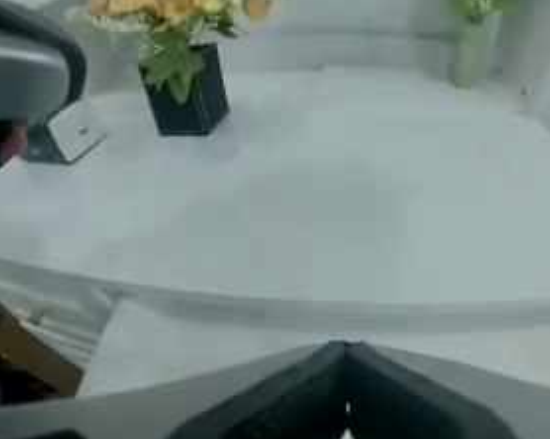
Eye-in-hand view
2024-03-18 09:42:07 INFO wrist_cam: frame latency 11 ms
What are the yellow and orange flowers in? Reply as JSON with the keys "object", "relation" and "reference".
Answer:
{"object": "yellow and orange flowers", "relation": "in", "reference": "square black vase"}
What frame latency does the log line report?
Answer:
The log line reports a frame latency of 11 ms.
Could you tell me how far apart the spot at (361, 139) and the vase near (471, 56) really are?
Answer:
12.6 inches
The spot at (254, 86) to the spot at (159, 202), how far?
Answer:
14.7 inches
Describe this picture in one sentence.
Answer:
A mostly empty white surface has a square black vase of yellow and orange flowers towards the back left and a pale green vase at the back right, with dark gripper jaws at the bottom edge.
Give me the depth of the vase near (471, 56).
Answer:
17.1 inches
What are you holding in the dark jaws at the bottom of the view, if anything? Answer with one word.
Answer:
Nothing
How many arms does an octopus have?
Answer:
Eight arms
